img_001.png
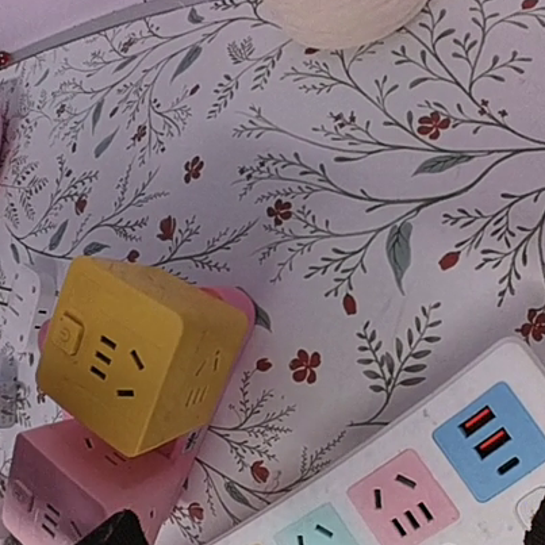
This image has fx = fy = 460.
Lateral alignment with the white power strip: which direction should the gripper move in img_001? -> right
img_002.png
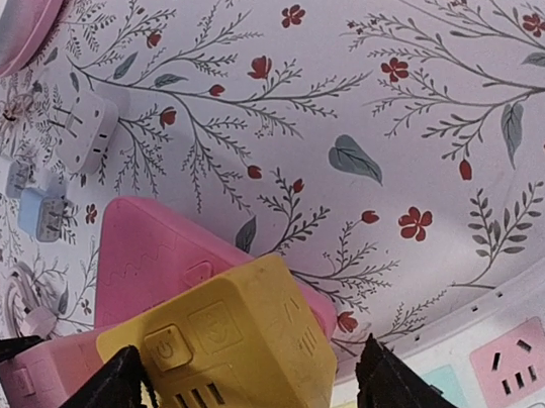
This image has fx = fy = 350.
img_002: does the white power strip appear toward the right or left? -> right
